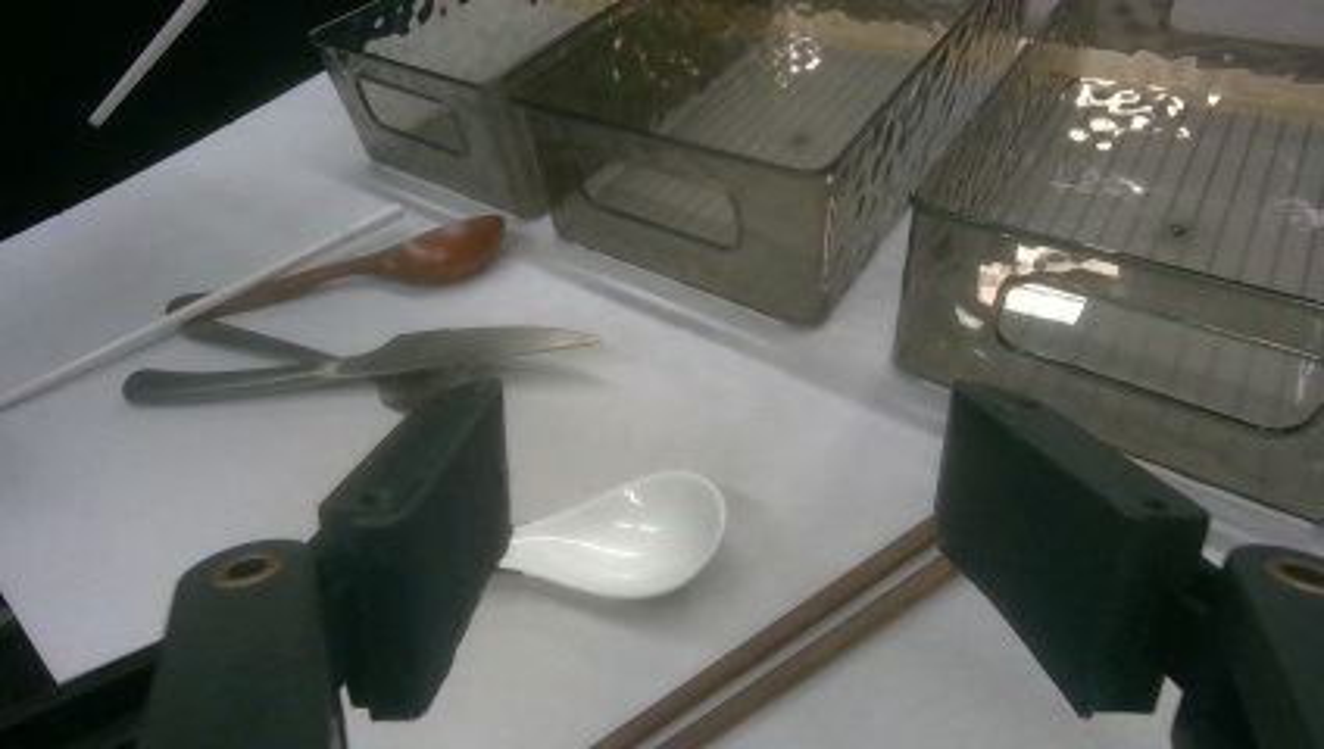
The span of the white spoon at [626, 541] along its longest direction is 67 millimeters.
